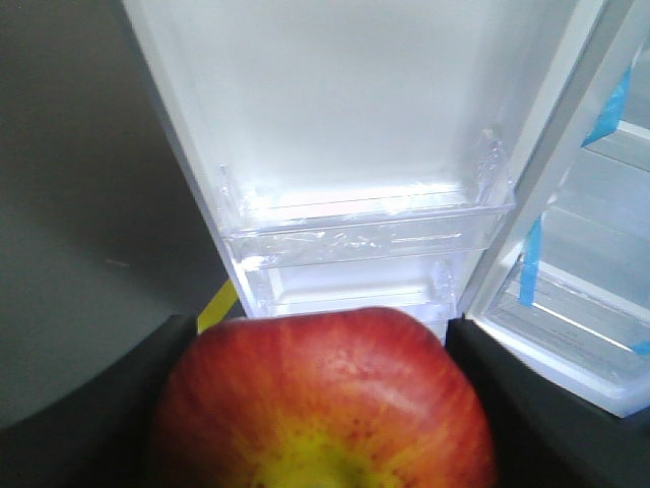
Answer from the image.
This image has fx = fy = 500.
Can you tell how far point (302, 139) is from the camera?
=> Around 487 mm.
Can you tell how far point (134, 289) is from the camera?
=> Around 1301 mm.
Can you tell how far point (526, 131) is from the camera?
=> Around 469 mm.
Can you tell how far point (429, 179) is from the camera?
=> Around 555 mm.
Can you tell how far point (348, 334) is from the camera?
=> Around 95 mm.
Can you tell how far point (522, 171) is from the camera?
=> Around 550 mm.
